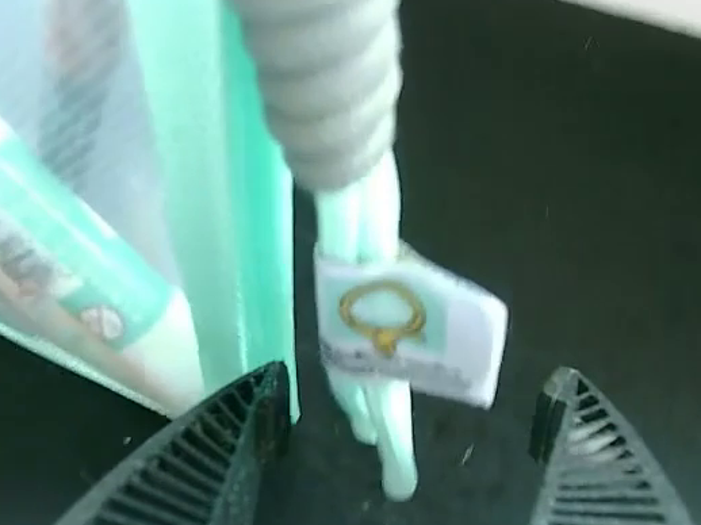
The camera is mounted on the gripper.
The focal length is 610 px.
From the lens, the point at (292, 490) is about 20 centimetres away.
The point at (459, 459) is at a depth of 21 centimetres.
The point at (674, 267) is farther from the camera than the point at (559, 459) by 17 centimetres.
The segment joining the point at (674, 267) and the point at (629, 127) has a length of 9 centimetres.
